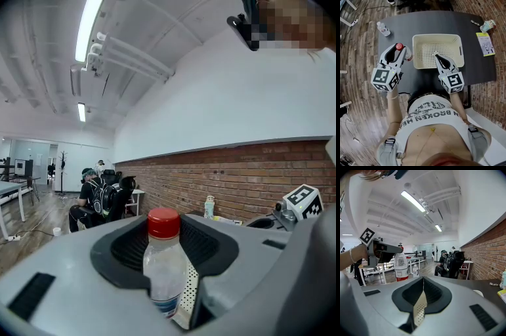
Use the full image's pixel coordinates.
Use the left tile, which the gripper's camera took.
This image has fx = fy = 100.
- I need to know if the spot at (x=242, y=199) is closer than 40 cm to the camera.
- nope
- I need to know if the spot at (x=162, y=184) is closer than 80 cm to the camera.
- nope
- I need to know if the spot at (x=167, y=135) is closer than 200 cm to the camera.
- yep
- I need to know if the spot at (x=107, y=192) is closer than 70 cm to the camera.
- nope
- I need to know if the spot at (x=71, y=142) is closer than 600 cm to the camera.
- yep
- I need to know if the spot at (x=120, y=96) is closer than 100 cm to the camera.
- nope
